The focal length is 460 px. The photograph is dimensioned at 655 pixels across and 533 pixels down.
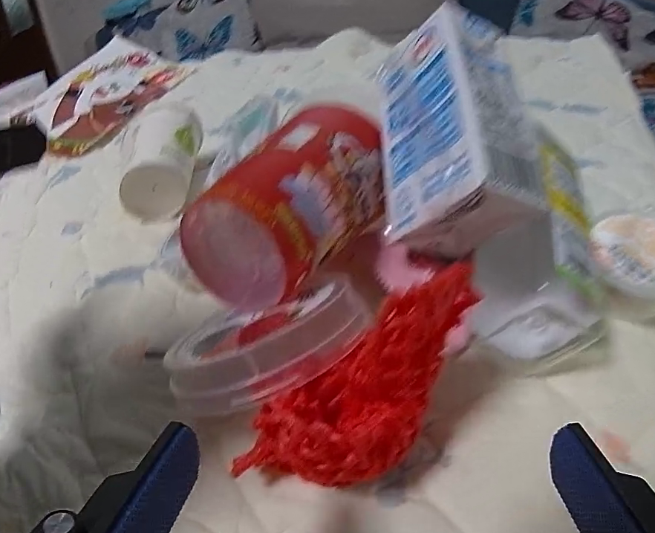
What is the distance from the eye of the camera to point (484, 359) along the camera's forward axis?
0.666ft

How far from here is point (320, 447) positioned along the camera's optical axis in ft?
0.469

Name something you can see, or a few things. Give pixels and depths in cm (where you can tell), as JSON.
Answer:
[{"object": "clear round lid", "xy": [258, 348]}, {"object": "red mesh net", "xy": [363, 401]}, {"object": "small sealed cup", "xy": [639, 259], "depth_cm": 19.4}]

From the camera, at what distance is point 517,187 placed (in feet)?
0.530

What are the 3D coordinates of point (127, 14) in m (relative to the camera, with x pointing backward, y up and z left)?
(-1.429, 0.958, 0.776)

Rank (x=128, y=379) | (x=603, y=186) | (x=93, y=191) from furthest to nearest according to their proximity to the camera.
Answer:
(x=93, y=191), (x=603, y=186), (x=128, y=379)

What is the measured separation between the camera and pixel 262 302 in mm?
191

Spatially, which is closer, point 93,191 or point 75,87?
point 93,191

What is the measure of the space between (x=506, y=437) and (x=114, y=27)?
1.799 metres

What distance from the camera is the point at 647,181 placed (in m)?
0.287

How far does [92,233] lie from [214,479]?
0.253 meters

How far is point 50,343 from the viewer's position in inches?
10.15

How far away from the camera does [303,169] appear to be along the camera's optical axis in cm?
19.3

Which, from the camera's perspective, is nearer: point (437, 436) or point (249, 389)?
point (249, 389)

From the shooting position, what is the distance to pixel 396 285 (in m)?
0.220

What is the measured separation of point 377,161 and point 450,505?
16.1cm

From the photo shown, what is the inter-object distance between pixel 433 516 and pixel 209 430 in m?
0.107

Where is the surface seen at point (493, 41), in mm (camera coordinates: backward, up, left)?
(-196, 113, -79)
